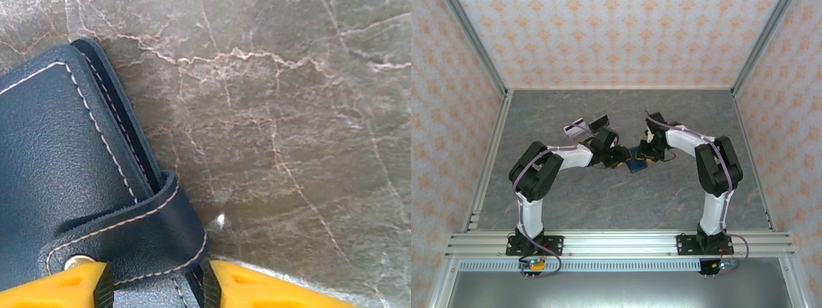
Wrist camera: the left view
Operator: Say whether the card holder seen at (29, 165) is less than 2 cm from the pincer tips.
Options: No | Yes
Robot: No
